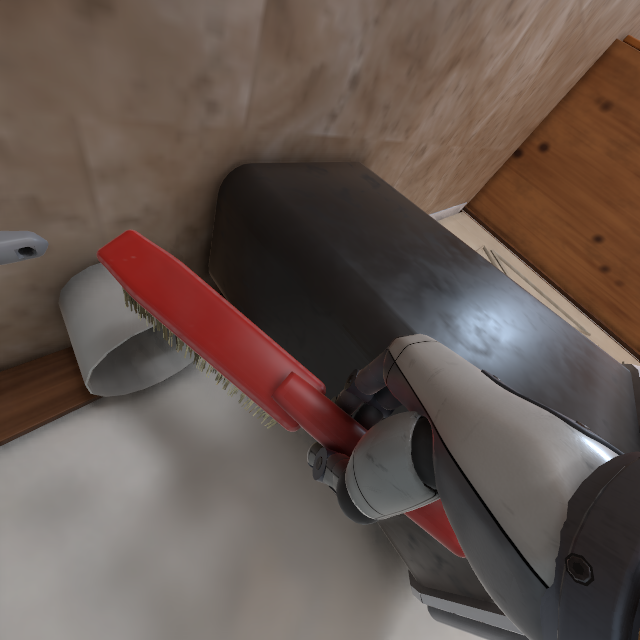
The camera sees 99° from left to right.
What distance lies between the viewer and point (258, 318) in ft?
1.236

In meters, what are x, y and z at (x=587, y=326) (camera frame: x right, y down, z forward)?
(1.182, 0.029, 1.202)

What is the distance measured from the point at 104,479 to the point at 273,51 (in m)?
0.498

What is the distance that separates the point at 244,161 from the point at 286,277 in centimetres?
16.2

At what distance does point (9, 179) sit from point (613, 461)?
1.183 feet

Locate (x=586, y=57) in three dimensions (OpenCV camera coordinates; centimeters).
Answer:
(88.6, -87.2, 90.4)

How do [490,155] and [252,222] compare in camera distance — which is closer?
[252,222]

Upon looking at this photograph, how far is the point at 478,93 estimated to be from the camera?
23.55 inches

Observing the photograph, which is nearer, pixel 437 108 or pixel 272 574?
pixel 272 574

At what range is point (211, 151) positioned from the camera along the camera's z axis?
0.296 meters

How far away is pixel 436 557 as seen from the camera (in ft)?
0.944

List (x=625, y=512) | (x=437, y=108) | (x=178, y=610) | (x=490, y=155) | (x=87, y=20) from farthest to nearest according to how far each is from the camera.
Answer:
(x=490, y=155) → (x=437, y=108) → (x=178, y=610) → (x=87, y=20) → (x=625, y=512)

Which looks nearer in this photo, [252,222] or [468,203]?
[252,222]

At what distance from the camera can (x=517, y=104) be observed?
811mm

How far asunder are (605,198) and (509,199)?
0.338m

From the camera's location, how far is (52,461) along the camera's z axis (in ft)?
1.030

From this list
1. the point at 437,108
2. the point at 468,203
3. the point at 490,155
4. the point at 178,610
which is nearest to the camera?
the point at 178,610

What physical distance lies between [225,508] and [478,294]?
425 millimetres

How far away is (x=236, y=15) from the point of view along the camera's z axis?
0.730ft

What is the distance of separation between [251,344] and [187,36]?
24.9cm

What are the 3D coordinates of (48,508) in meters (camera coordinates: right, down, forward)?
(-0.292, 0.203, 0.293)

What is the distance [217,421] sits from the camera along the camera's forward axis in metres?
0.405

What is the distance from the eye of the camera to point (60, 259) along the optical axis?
0.278 meters
